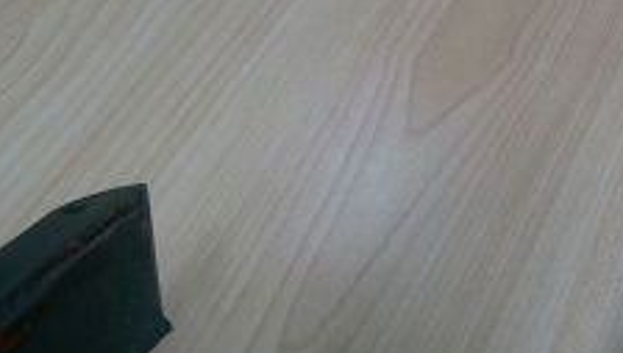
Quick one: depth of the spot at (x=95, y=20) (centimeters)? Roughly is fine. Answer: 20
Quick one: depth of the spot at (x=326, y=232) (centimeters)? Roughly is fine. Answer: 14
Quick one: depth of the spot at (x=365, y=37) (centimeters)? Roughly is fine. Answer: 17
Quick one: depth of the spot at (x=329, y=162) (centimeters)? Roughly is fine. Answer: 15
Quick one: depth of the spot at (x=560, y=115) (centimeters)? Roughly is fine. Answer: 14
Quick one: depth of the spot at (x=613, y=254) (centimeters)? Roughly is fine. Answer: 12
